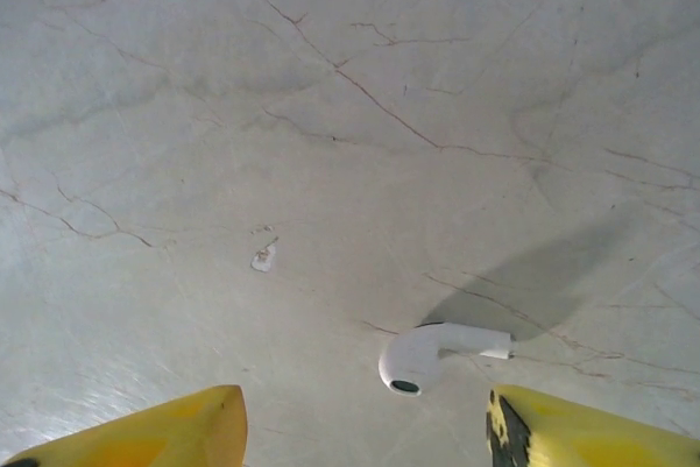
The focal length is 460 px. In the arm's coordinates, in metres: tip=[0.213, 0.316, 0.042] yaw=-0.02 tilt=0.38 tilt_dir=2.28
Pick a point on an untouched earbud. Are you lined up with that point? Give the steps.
Untouched earbud: pixel (408, 362)
Going straight down, the gripper lands at: (388, 360)
Error right in the picture ≈ 0.005 m
Error up in the picture ≈ 0.000 m
Picture right, in the arm's axes = (cos(yaw), sin(yaw)) = (cos(-0.02), sin(-0.02)) = (1.000, -0.020)
Picture up, in the arm's axes = (-sin(yaw), cos(yaw)) = (0.020, 1.000)
Move = error right * picture right + error up * picture up = 0.005 * (1.000, -0.020) + 0.000 * (0.020, 1.000) = (0.005, 0.000) m
Target = tip + move = (0.213, 0.316) + (0.005, 0.000) = (0.218, 0.316) m
Length of the move = sqrt(0.005^2 + 0.000^2) = 0.005 m
Lined up (within 0.02 m)? 0.005 < 0.02, so yes
